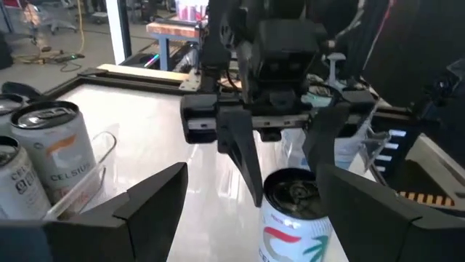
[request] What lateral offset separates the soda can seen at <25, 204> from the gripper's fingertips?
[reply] 175 mm left
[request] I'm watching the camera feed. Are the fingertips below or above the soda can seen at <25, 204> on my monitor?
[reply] above
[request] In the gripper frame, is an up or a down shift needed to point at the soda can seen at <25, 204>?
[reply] down
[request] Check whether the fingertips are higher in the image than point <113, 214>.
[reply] yes
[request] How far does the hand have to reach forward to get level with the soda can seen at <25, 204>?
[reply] approximately 56 mm
